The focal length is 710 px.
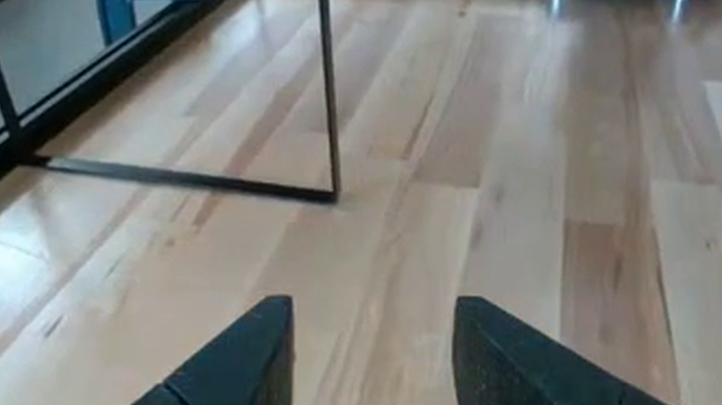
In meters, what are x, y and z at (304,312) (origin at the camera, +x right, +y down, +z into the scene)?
(-0.026, 0.049, 0.312)

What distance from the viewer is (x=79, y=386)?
27.5 cm

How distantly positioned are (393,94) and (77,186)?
22.0cm

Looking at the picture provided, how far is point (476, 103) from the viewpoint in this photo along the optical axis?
482 millimetres

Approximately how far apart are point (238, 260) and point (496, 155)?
16.9 centimetres

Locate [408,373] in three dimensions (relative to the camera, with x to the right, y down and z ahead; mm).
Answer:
(18, 68, 280)

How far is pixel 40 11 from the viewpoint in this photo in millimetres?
3483

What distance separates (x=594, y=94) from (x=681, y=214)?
145 mm

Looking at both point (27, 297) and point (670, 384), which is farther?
point (27, 297)

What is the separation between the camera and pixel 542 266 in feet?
1.101

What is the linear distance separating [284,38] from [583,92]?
0.250 metres

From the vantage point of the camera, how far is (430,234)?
35.7cm

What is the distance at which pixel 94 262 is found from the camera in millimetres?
342

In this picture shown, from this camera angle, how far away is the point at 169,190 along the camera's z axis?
39.8cm

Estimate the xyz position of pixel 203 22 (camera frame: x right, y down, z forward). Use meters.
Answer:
(-0.144, -0.164, 0.638)

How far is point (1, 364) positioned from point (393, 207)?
203 millimetres

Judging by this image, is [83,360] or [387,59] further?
[387,59]

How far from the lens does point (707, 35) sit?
1.874 ft

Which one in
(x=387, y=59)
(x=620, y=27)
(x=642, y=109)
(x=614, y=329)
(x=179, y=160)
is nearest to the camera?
(x=614, y=329)

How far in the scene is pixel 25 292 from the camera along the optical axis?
32.3 centimetres

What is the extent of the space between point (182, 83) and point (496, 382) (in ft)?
1.561

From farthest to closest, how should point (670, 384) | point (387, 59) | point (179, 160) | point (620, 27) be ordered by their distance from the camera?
point (620, 27) → point (387, 59) → point (179, 160) → point (670, 384)

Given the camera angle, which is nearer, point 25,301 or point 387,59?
point 25,301
